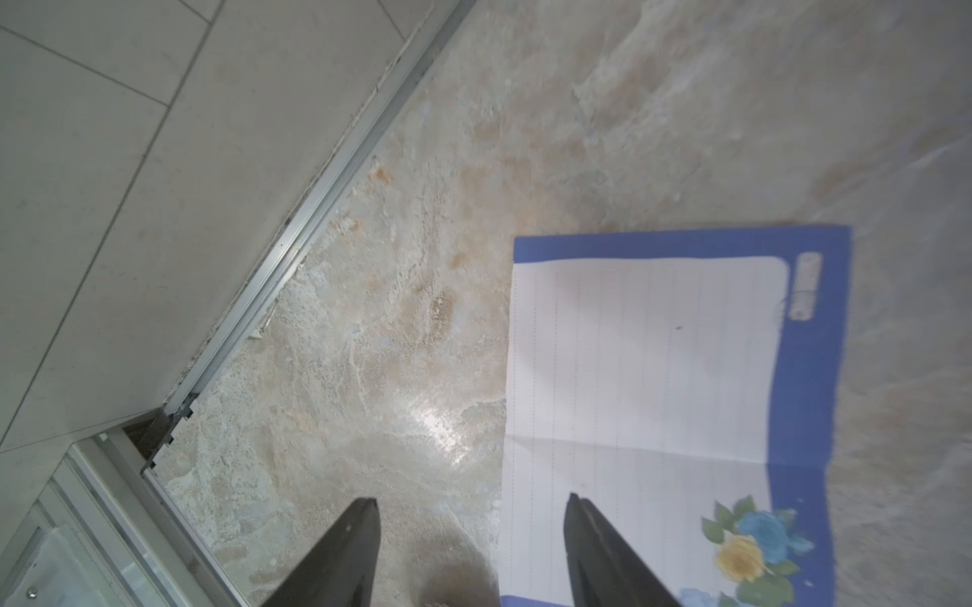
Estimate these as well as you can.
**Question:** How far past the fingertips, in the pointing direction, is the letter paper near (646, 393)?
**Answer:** 5 cm

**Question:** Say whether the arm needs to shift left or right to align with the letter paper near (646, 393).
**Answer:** Right

